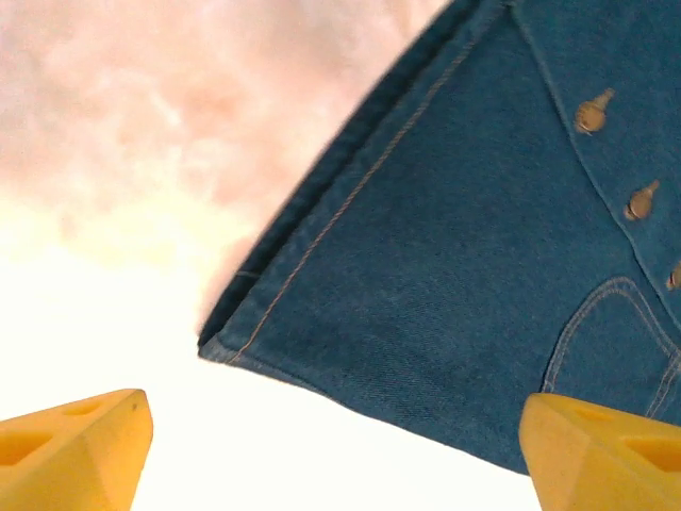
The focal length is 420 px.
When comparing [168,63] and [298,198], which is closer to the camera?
[168,63]

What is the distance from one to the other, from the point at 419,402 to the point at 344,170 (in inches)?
5.30

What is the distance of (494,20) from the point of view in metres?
0.216

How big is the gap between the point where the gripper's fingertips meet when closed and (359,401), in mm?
132

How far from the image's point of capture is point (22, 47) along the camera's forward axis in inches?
5.64

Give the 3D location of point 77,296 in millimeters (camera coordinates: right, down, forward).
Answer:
(-100, 15, 161)

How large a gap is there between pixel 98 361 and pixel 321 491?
131 mm

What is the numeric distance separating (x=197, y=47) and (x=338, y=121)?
0.067 meters

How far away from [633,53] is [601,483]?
28.8 cm

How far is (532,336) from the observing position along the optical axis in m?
0.259

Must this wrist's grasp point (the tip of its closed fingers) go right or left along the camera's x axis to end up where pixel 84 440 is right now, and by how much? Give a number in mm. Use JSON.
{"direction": "left", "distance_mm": 43}

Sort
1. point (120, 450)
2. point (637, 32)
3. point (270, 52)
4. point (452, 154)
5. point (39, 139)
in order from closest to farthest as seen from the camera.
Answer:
point (120, 450), point (39, 139), point (270, 52), point (452, 154), point (637, 32)

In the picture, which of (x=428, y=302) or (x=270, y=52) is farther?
(x=428, y=302)

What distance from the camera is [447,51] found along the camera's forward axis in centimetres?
20.7

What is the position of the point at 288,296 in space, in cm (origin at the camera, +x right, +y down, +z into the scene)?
(-2.0, 1.7, 18.9)

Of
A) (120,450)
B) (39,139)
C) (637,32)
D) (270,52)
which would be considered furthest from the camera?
(637,32)

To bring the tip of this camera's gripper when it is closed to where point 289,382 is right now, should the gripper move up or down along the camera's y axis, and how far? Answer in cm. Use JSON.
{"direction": "down", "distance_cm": 2.5}

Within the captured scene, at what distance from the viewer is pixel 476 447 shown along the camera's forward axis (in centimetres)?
25.6

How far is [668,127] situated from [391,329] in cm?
24.0

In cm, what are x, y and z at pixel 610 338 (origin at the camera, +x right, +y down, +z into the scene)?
(19.4, 5.5, 29.0)

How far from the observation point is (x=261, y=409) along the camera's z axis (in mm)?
199

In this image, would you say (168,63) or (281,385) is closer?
(168,63)

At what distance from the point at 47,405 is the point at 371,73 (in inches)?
7.77

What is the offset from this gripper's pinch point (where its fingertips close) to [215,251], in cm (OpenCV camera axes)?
(-5.1, -3.7, 8.6)

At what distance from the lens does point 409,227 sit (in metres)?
0.215

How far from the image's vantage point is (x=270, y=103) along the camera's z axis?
0.588 ft

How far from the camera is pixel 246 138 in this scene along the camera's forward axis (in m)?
0.178
